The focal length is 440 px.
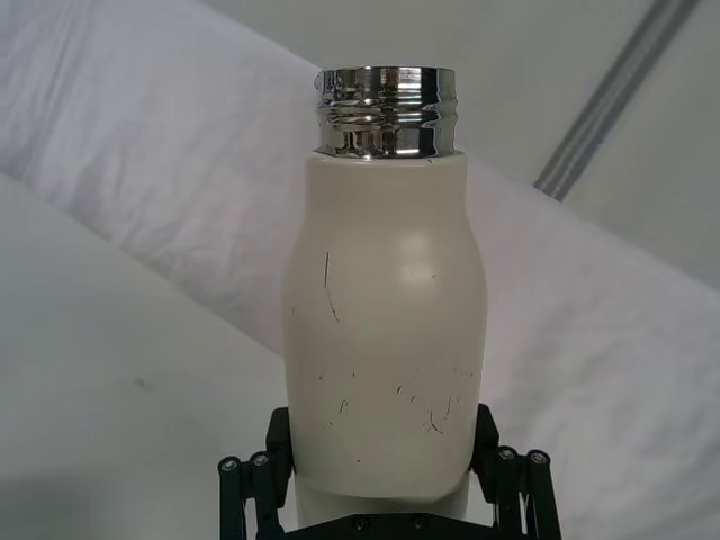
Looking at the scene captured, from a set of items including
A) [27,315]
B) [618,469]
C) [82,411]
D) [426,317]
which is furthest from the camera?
[618,469]

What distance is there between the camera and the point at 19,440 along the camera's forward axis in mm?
281

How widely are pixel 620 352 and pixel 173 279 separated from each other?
0.57 meters

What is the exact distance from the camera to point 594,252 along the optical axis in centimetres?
48.2

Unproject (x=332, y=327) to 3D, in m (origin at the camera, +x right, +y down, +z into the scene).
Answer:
(-0.009, 0.014, 0.126)

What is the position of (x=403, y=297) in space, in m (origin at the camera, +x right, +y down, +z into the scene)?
(0.010, 0.006, 0.121)

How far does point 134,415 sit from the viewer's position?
1.123 ft

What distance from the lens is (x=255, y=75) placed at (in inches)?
21.17

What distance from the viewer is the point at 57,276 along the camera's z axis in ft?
1.46

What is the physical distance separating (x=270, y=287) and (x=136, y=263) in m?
0.17

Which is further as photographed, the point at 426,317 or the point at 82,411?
the point at 82,411

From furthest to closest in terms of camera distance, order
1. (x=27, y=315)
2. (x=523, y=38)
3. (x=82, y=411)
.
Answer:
(x=523, y=38) → (x=27, y=315) → (x=82, y=411)

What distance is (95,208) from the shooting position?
2.034 ft

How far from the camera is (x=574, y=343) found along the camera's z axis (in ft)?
1.65

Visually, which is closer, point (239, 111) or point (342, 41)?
point (239, 111)

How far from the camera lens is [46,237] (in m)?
0.50

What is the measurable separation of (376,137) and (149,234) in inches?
22.76

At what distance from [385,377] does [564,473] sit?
507 mm

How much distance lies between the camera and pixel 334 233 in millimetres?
122

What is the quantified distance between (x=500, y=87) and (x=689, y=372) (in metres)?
0.48

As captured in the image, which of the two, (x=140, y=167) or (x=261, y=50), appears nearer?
(x=261, y=50)

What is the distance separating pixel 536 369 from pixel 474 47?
1.638 ft

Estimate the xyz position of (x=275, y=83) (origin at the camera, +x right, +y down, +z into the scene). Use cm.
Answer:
(-10.9, -23.4, 53.4)
